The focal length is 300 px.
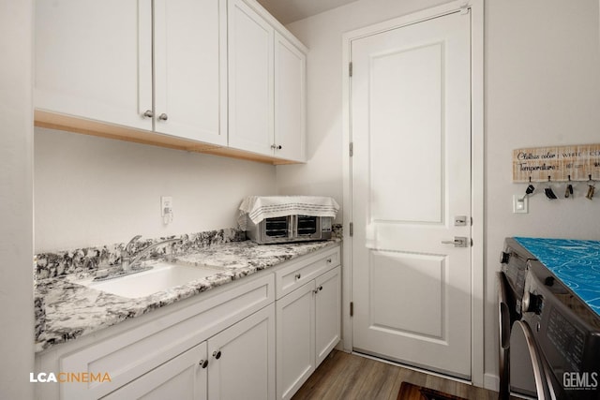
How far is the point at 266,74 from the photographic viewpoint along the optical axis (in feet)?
6.12

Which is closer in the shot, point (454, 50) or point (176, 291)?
point (176, 291)

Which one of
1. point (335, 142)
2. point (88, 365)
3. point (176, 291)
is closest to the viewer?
point (88, 365)

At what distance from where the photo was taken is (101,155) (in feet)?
4.31

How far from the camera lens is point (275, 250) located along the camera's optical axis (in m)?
1.69

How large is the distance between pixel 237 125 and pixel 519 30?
1708mm

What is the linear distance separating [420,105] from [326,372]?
6.19 feet

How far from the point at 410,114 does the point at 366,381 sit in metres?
1.76

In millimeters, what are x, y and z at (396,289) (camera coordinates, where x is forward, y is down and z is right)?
(2066, 630, 672)

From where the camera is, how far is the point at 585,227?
5.15 feet

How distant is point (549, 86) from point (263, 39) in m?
1.66

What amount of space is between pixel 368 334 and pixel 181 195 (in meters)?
1.63

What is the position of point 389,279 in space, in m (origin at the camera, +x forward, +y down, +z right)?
(2.09, 0.56, 0.63)

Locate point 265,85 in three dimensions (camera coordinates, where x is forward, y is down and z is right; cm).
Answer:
(186, -72, -22)

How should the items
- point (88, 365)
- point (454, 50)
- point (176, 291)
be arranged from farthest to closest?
point (454, 50) → point (176, 291) → point (88, 365)

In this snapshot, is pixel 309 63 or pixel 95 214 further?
pixel 309 63

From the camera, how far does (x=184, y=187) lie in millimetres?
1709

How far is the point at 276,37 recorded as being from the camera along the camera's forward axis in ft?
6.40

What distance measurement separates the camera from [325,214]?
202 cm

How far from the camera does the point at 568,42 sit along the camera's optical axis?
5.25 feet

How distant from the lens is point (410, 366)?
2023 millimetres

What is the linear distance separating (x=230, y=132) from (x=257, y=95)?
366 mm
